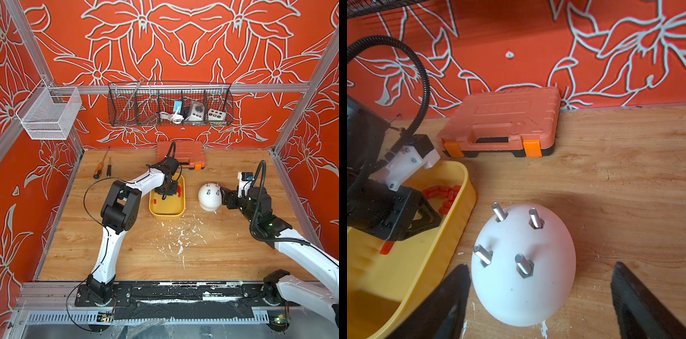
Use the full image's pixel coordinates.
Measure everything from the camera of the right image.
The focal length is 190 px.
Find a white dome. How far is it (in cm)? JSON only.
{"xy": [510, 293], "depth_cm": 16.4}
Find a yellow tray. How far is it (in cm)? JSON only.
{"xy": [440, 249], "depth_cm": 26.9}
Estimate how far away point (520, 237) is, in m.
0.18
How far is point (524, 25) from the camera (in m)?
0.43
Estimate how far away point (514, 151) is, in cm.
40.3
